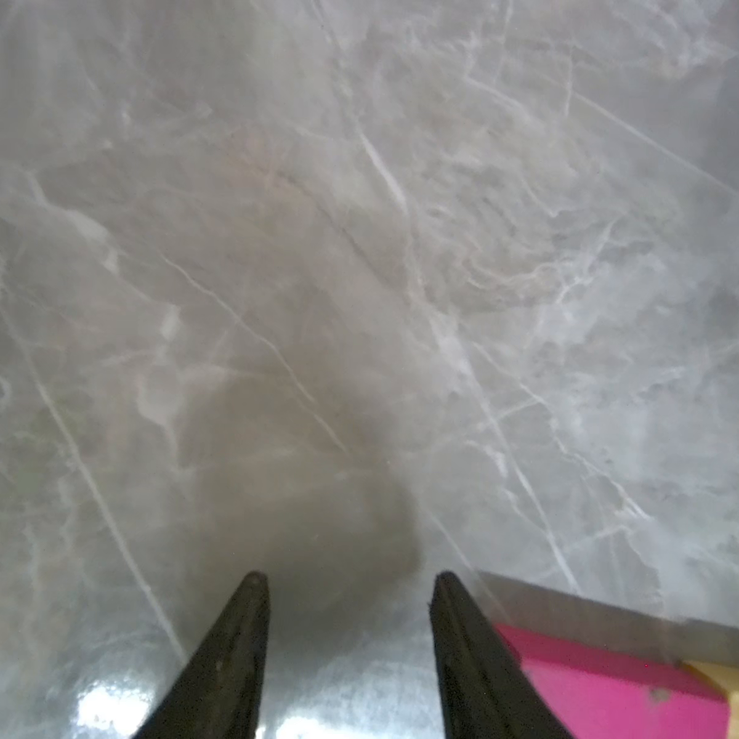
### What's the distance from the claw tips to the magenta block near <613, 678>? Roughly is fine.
3 inches.

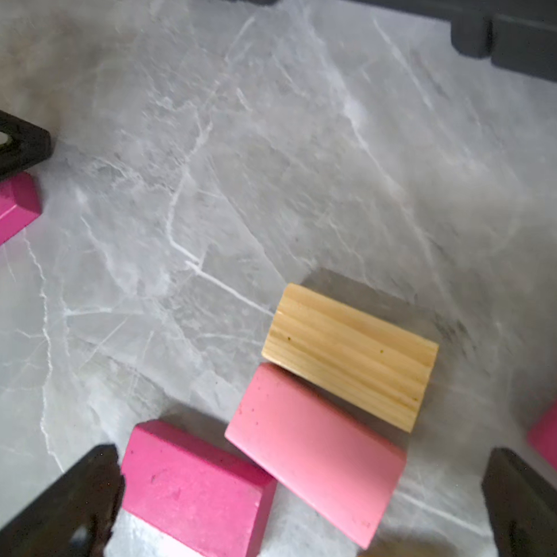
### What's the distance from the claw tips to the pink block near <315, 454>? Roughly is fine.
2 inches.

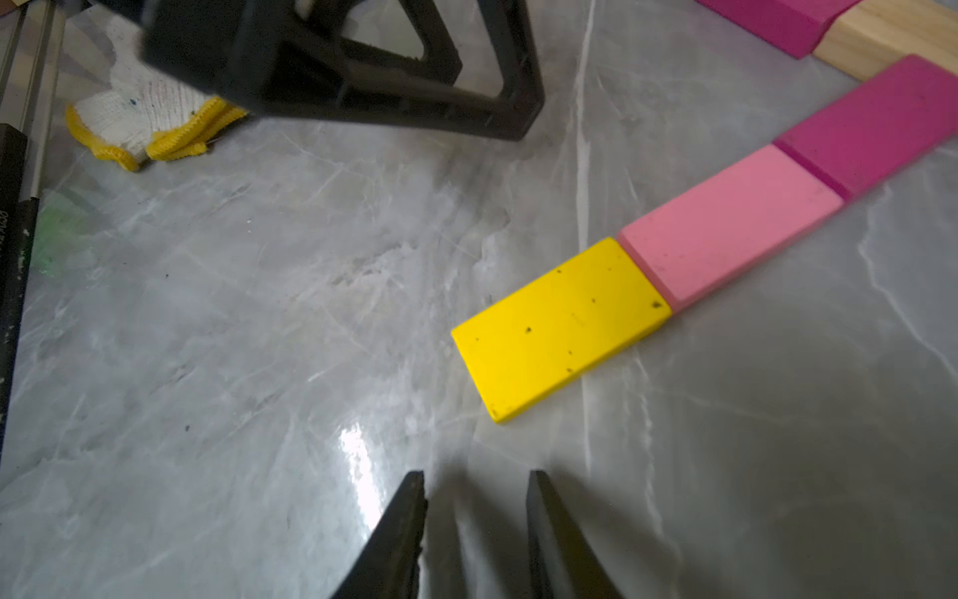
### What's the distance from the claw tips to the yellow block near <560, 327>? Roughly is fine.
2 inches.

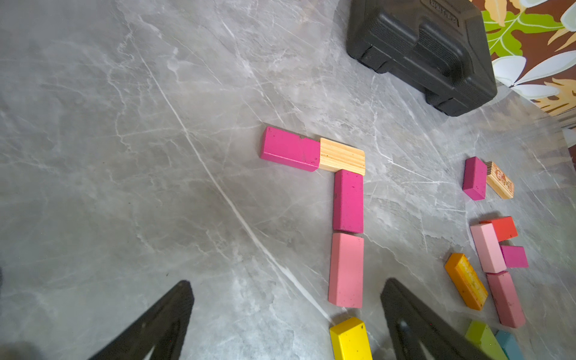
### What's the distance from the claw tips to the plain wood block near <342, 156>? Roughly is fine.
6 inches.

